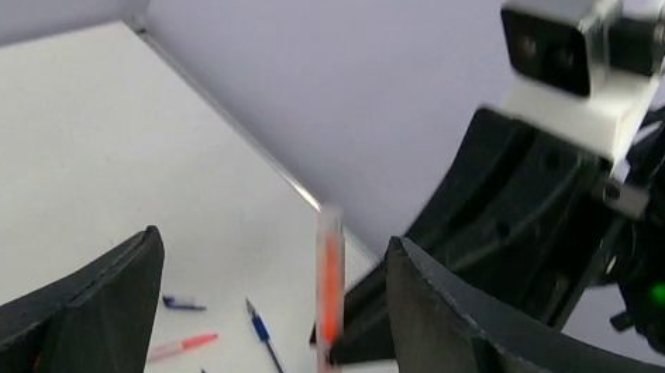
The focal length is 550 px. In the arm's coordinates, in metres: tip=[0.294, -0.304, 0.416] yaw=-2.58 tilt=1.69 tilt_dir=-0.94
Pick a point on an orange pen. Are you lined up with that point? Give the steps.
Orange pen: at (331, 239)
Spot straight below the gripper: below the picture
Offset right in the picture ~ 0.027 m
Offset up in the picture ~ 0.022 m
Picture right, in the arm's axes = (cos(yaw), sin(yaw)) = (cos(-2.58), sin(-2.58)) = (-0.846, -0.533)
Picture up, in the arm's axes = (-sin(yaw), cos(yaw)) = (0.533, -0.846)
Move = offset right * picture right + offset up * picture up = 0.027 * (-0.846, -0.533) + 0.022 * (0.533, -0.846) = (-0.011, -0.033) m
New position = tip + move = (0.294, -0.304) + (-0.011, -0.033) = (0.283, -0.337) m
Distance to move = sqrt((-0.011)**2 + (-0.033)**2) = 0.035 m
Lined up (within 0.02 m)? 0.035 >= 0.02, so no
